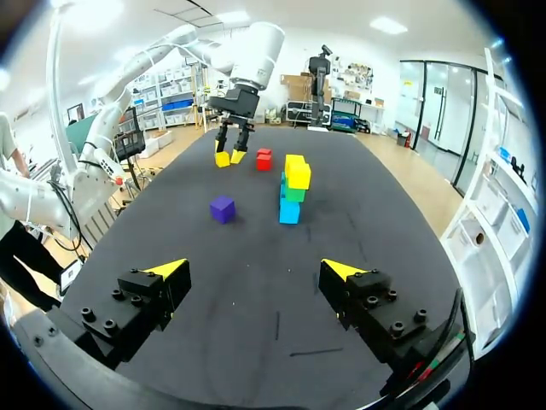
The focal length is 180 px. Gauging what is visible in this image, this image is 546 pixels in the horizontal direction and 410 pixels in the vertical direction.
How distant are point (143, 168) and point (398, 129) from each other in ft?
20.09

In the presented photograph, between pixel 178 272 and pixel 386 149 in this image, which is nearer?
pixel 178 272

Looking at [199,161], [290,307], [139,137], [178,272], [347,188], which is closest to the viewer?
[178,272]

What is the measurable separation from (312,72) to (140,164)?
117.50 inches

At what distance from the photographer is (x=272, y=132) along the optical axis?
2.329 ft

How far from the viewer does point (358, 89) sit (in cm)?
359.7

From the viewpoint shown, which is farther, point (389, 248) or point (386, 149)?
point (386, 149)

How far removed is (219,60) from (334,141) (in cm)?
50.7

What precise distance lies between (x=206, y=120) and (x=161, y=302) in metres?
2.45

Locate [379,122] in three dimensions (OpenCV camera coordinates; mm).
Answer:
(3318, -2157, 3956)

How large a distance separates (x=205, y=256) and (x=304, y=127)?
3775mm

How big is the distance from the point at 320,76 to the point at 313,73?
0.13 metres

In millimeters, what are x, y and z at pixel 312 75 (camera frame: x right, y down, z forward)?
(758, -1827, 2136)

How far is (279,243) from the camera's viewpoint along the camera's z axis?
0.851 ft

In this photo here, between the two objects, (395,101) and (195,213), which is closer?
(195,213)

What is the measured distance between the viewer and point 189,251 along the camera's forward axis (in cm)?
24.5

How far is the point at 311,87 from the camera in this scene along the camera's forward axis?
7.314ft

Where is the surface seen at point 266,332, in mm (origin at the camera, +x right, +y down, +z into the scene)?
(6, 143, 155)

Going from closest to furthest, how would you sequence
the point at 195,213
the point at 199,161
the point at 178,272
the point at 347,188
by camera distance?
1. the point at 178,272
2. the point at 195,213
3. the point at 347,188
4. the point at 199,161

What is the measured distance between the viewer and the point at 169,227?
283 mm

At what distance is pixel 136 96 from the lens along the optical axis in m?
3.64

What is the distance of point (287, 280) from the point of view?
0.21m

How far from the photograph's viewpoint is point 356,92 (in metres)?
3.66
